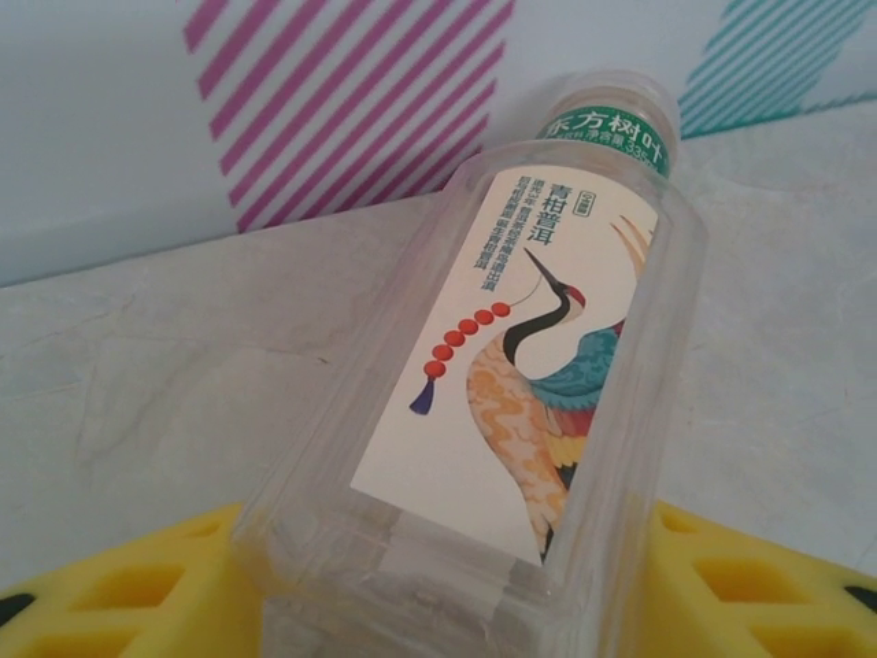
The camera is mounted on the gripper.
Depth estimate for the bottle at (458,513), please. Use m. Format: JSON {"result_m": 0.066}
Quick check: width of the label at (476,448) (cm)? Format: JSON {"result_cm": 2.9}
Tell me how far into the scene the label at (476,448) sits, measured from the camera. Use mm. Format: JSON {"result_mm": 74}
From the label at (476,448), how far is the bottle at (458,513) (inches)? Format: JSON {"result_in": 0.4}
